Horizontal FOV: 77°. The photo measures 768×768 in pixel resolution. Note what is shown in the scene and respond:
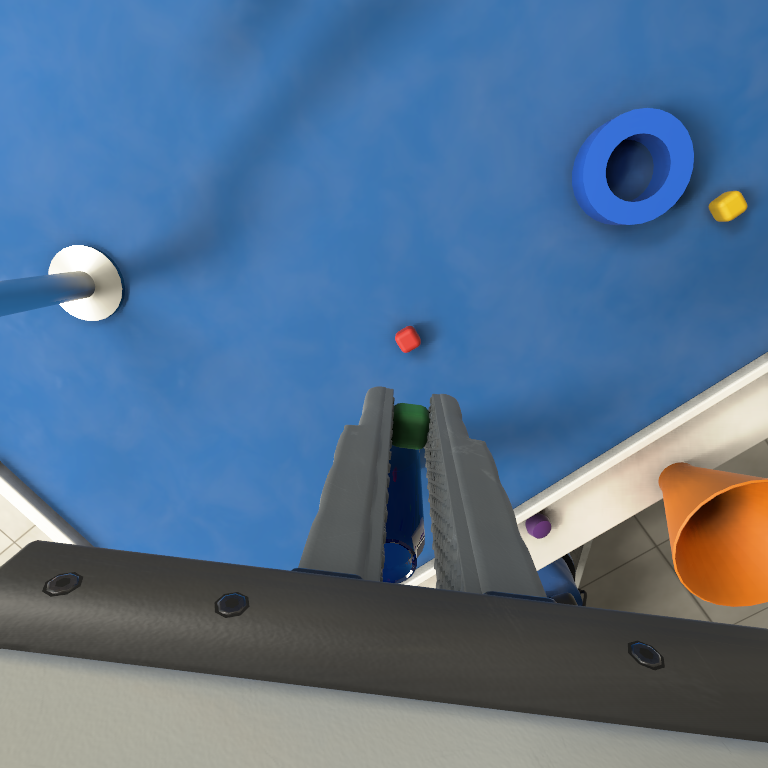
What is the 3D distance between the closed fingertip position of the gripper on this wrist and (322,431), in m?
0.198

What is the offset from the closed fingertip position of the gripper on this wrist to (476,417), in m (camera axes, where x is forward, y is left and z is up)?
(0.177, -0.063, -0.013)

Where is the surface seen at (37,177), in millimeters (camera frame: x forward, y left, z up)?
(343, 247, 147)

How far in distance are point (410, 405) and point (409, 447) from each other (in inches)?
0.69

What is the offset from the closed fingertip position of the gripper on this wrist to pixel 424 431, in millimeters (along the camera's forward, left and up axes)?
(-15, -5, -5)

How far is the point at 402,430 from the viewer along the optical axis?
0.192m

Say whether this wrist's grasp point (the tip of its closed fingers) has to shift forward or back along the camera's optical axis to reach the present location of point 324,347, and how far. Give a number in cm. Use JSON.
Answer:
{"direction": "forward", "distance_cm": 16.5}

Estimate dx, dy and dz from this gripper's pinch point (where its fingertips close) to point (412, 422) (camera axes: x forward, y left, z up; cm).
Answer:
(-1.7, 0.0, -0.1)

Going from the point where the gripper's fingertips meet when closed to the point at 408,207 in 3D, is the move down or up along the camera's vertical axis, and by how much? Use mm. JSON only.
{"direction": "up", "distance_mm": 138}

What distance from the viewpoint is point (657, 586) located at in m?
1.486

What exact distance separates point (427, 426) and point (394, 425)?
0.013 meters

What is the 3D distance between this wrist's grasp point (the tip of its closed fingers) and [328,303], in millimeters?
179

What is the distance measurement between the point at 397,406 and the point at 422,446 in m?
0.019

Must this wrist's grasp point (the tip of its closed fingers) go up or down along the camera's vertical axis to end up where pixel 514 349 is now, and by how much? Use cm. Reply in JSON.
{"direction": "up", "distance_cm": 4.0}

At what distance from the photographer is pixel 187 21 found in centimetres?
31.0

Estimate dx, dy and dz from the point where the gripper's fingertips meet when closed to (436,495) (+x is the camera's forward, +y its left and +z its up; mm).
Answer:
(-58, -5, -21)

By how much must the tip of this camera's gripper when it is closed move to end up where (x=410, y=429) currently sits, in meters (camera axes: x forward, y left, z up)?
(-0.016, 0.000, -0.004)

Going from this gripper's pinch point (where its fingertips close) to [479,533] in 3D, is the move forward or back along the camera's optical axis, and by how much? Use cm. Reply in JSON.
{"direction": "back", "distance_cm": 9.9}

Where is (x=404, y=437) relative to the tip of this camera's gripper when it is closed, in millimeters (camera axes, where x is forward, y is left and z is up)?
(-15, 3, -7)

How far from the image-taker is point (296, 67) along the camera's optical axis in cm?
31.5
